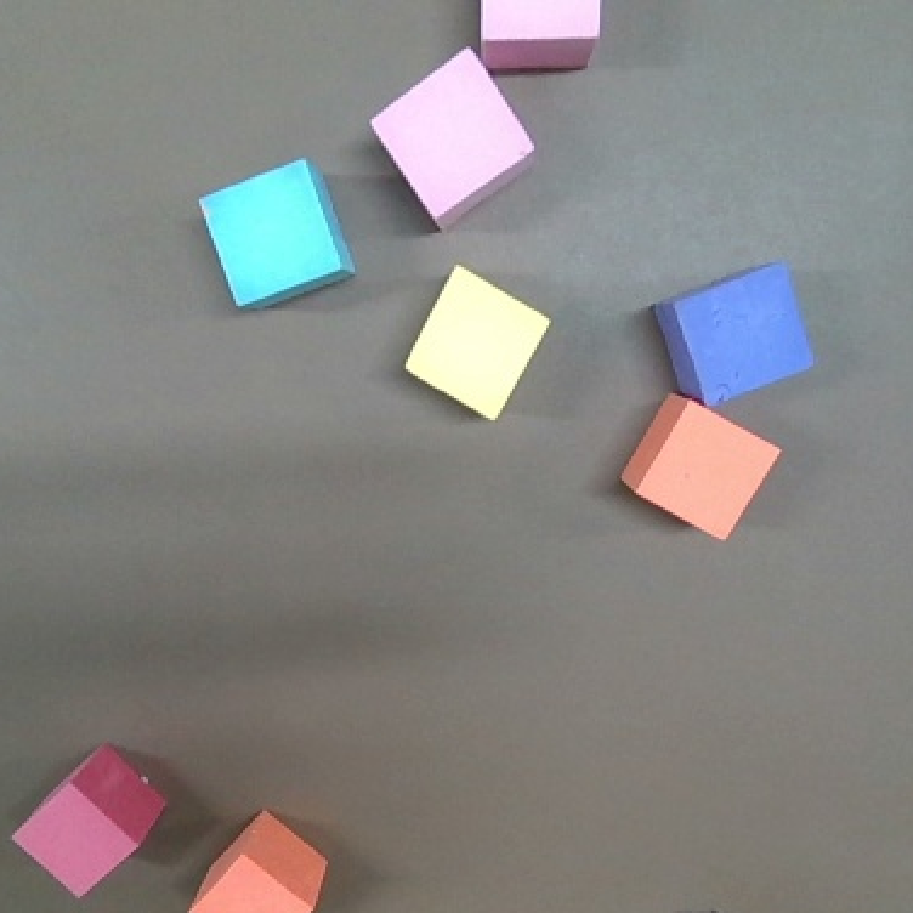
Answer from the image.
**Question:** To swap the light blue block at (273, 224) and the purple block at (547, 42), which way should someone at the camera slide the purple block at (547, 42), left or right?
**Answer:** Left

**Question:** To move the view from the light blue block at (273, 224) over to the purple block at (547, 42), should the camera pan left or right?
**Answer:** Right

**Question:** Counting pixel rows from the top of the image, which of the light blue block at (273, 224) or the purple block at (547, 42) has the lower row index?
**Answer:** The purple block

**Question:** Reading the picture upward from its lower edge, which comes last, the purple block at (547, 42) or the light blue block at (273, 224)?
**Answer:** The purple block

